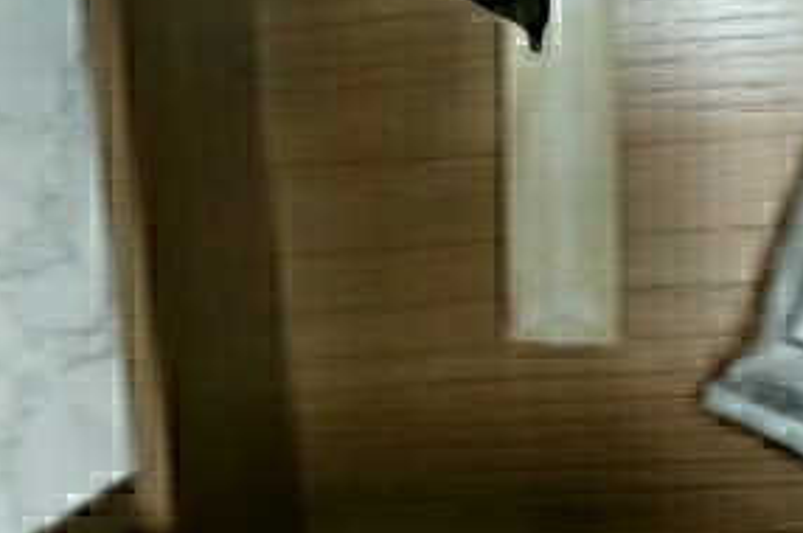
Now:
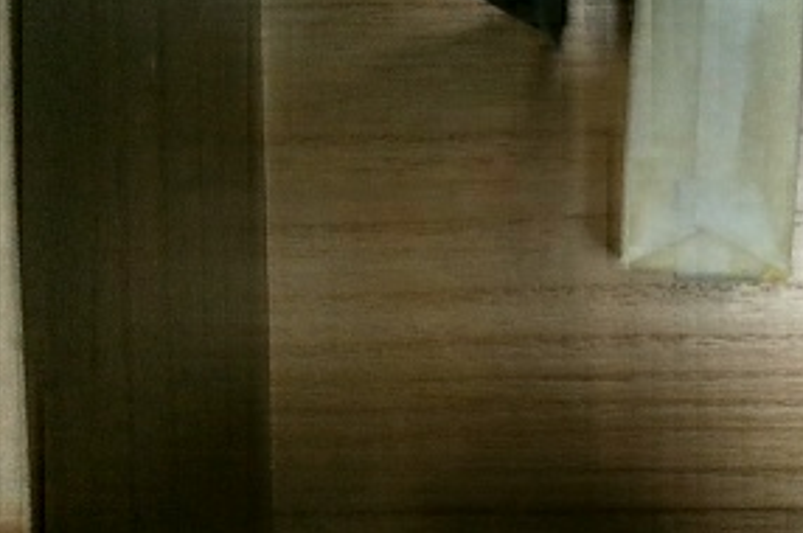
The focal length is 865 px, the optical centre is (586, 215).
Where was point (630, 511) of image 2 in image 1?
[537, 495]
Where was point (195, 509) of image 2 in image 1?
[247, 506]
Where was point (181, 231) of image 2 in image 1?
[230, 334]
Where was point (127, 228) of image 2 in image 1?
[201, 341]
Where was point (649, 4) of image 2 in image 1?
[518, 176]
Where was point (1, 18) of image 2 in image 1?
[133, 246]
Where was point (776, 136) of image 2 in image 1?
[602, 256]
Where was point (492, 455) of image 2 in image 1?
[442, 462]
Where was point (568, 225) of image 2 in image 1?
[486, 305]
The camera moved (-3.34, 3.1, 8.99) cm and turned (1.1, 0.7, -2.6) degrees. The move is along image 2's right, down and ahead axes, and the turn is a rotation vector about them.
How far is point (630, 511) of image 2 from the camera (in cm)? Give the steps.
In image 1: (537, 495)
Lens distortion: small
Without the rotation = (537, 495) rotated by (-1.1, -0.7, 2.6) degrees = (513, 511)
Parallax in x = 513 - 630 = -117 px
Pixels from centre = 513 - 586 = -73 px
Depth = (focal length * move right - pixels from centre * move ahead) / parallax = (865 * (-3.34) - (-73) * 8.99) / (-117) = (-2889.1 - (-656.27)) / (-117) = -2232.83 / (-117) = 19.1 cm
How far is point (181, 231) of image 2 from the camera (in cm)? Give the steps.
In image 1: (230, 334)
Lens distortion: small
Without the rotation = (230, 334) rotated by (-1.1, -0.7, 2.6) degrees = (211, 335)
Parallax in y = 335 - 231 = 104 px
Pixels from centre = 335 - 215 = 120 px
Depth = (focal length * move down - pixels from centre * move ahead) / parallax = (865 * 3.1 - 120 * 8.99) / 104 = (2681.5 - 1078.8) / 104 = 1602.7 / 104 = 15.4 cm
